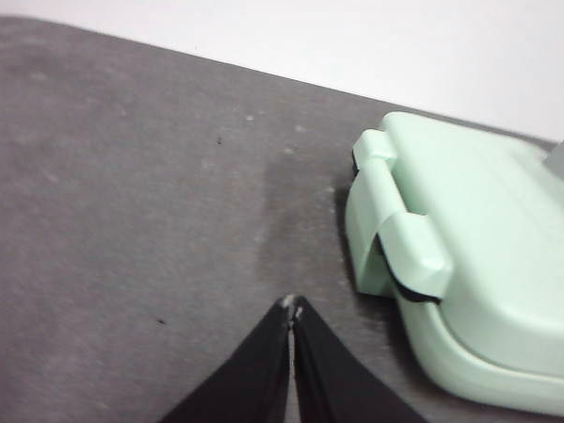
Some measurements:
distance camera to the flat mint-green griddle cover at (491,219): 25.8 centimetres.
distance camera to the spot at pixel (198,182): 37.4 centimetres.
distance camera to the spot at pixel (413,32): 65.4 centimetres.
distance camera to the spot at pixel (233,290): 28.0 centimetres.
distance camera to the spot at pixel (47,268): 25.8 centimetres.
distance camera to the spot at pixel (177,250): 29.8 centimetres.
